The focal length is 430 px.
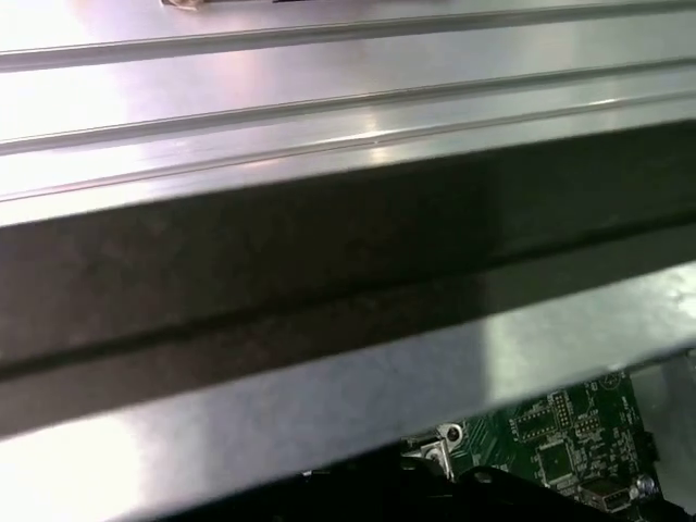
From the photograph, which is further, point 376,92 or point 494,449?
point 376,92

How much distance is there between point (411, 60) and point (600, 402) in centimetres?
19.7

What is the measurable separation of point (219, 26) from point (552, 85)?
18.8cm

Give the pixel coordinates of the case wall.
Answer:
(327, 273)

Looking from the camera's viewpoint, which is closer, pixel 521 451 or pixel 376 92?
pixel 521 451

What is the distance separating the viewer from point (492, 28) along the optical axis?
244 millimetres

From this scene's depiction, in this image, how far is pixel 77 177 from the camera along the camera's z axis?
191 millimetres

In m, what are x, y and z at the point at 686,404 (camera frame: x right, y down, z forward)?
(0.182, 0.073, 0.228)

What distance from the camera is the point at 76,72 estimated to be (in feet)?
0.63

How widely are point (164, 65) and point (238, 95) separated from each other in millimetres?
36

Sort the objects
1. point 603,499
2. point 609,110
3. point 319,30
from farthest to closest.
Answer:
1. point 609,110
2. point 319,30
3. point 603,499

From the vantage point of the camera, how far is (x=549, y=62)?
25.0cm

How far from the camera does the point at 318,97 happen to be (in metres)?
0.22

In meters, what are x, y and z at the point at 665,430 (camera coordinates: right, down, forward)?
(0.166, 0.085, 0.223)

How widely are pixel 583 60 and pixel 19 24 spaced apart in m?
0.29

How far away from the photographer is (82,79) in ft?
0.64

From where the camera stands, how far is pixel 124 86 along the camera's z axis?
19.7 cm

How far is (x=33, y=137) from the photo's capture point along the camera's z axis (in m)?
0.19
